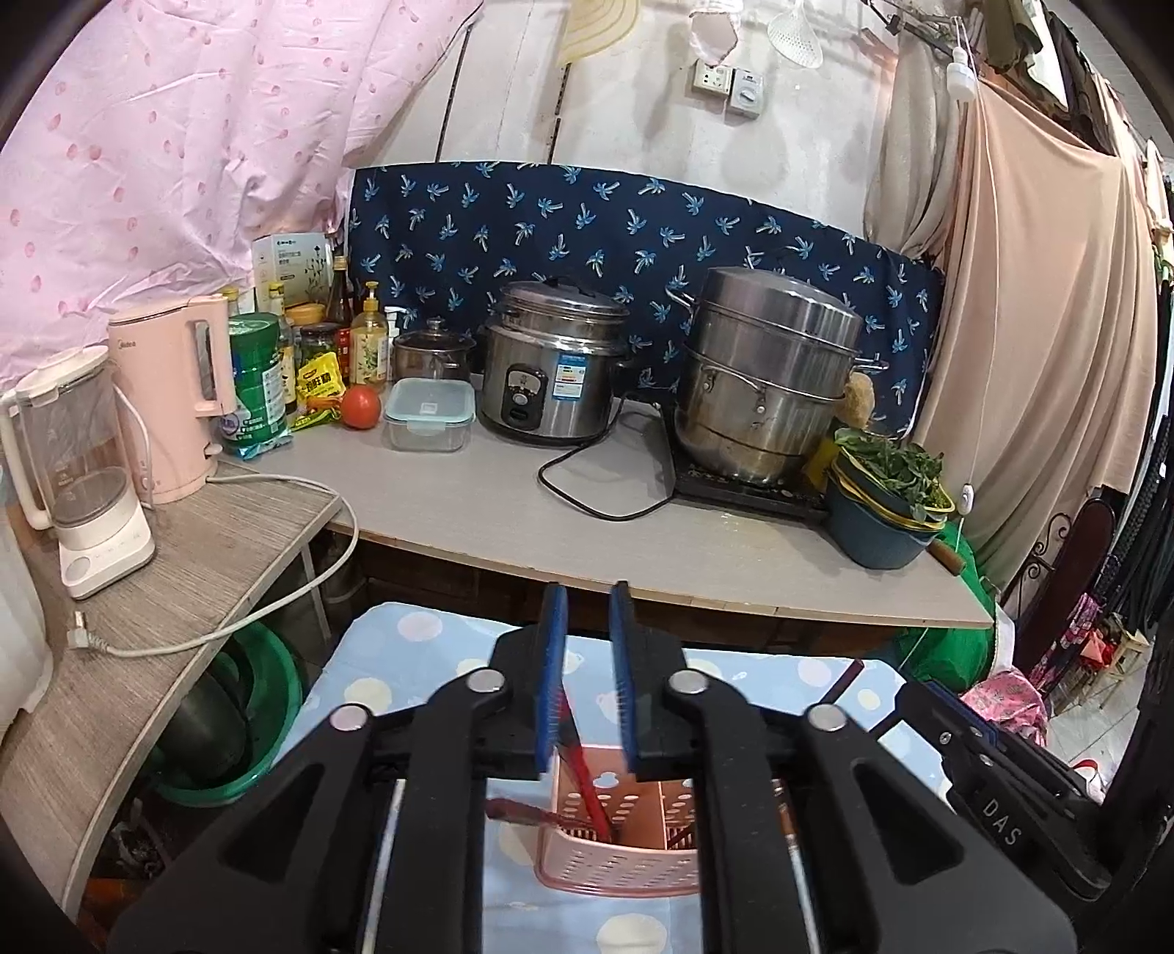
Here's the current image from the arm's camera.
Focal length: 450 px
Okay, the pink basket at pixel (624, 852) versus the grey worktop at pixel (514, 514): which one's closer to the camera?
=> pink basket
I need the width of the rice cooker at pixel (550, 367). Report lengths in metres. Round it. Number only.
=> 0.22
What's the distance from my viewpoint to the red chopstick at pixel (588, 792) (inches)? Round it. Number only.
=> 8
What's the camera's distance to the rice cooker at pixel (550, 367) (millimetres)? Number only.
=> 707
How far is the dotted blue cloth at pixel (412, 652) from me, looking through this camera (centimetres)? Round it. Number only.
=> 41
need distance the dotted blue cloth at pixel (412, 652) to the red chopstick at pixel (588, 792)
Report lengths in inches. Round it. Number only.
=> 11
